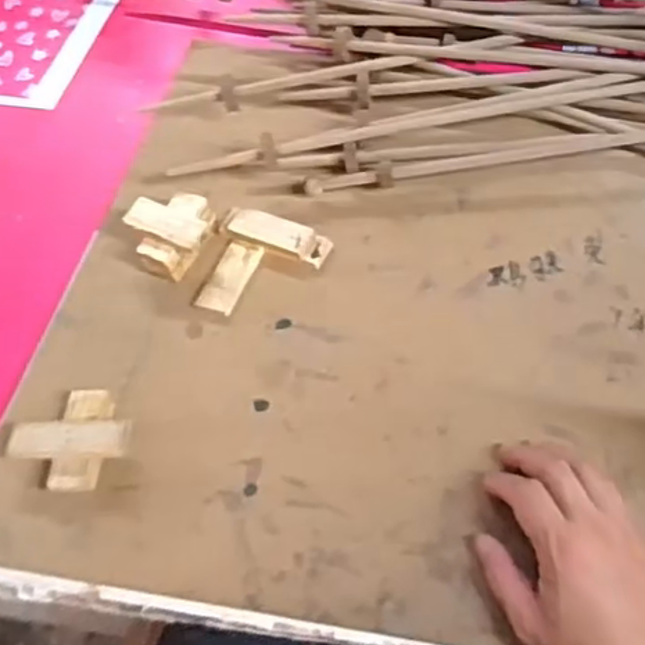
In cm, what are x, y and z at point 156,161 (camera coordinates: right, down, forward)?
(-14.9, -15.1, 73.9)

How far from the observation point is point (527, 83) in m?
0.664

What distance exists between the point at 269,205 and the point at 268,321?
0.358 feet

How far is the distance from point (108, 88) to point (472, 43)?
0.373 meters

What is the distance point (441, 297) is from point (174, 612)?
0.286 meters

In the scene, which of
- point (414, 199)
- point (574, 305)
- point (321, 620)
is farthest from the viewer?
point (414, 199)

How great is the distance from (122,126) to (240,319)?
266 mm

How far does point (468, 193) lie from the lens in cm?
67.3

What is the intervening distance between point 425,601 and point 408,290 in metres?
0.227

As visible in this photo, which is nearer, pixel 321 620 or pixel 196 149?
pixel 321 620

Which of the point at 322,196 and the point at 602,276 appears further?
the point at 322,196

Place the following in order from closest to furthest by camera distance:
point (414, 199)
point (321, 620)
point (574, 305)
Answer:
point (321, 620) < point (574, 305) < point (414, 199)

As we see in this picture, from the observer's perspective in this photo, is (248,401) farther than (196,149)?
No

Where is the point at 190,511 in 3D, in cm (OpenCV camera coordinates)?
(-8.6, 12.5, 60.1)

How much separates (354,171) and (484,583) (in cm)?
33.9

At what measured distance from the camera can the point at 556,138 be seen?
0.664 m

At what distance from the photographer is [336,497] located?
58.5 centimetres

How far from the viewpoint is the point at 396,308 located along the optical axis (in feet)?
2.103

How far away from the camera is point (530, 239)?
64.9cm

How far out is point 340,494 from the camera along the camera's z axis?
0.585 meters

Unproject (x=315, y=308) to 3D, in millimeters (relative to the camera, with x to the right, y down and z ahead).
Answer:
(-2, -14, 651)

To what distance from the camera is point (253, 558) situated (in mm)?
577

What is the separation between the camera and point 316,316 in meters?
0.648
